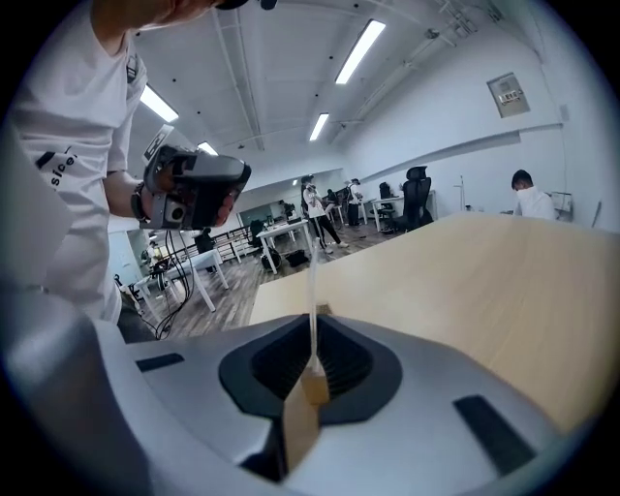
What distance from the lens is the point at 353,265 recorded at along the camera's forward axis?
0.396m

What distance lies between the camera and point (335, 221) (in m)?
5.612

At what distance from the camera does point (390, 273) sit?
30.5cm

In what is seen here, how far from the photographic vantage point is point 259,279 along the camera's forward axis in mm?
2526

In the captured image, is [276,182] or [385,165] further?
[276,182]

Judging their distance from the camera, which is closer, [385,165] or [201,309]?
[201,309]

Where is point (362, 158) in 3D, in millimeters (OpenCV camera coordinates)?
(1507, -2747, 4069)

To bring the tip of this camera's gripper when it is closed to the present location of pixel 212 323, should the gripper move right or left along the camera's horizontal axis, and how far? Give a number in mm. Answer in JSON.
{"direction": "left", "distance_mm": 1290}

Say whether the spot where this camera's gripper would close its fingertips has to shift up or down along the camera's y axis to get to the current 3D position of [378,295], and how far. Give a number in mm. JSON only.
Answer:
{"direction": "down", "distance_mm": 41}

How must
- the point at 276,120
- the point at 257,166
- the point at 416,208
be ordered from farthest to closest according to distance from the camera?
the point at 257,166
the point at 276,120
the point at 416,208

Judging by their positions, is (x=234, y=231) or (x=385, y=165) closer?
(x=385, y=165)

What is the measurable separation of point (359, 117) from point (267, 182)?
139.67 inches

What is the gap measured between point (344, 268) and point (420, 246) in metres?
0.241

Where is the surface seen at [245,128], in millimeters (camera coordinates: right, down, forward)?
(-1850, -3144, 3066)

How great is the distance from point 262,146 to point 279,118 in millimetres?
1375

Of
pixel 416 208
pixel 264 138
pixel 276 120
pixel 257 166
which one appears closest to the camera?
pixel 416 208

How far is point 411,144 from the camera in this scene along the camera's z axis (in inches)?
93.39

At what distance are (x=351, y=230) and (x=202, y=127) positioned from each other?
4738 millimetres

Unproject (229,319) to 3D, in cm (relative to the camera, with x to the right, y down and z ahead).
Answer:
(-106.1, 91.2, 154.7)

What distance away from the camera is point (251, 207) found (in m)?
5.181

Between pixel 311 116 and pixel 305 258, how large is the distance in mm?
3798

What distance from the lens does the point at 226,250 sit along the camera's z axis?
462.0 cm

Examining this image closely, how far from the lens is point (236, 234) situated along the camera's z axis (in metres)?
4.710

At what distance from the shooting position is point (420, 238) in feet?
1.398

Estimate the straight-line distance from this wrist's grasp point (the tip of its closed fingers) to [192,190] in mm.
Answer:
221

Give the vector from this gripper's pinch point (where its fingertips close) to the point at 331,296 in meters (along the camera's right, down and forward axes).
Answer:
(0.042, 0.054, 0.187)

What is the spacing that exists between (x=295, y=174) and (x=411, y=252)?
5264 mm
